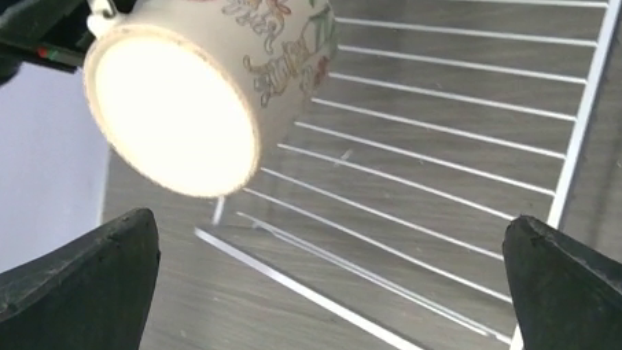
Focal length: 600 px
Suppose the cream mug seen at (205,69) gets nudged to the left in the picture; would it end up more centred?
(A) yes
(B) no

B

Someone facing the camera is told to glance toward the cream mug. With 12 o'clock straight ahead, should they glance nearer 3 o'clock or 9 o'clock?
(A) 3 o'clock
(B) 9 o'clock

A

